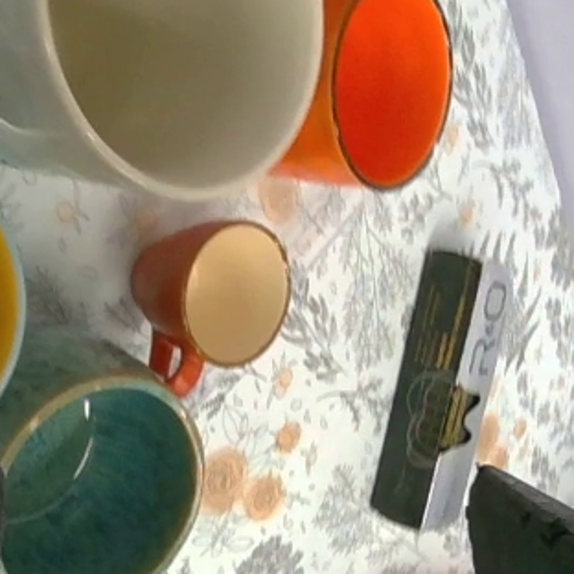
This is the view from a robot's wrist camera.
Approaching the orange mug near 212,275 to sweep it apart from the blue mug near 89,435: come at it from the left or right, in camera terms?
left
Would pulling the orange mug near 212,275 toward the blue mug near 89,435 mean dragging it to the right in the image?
no
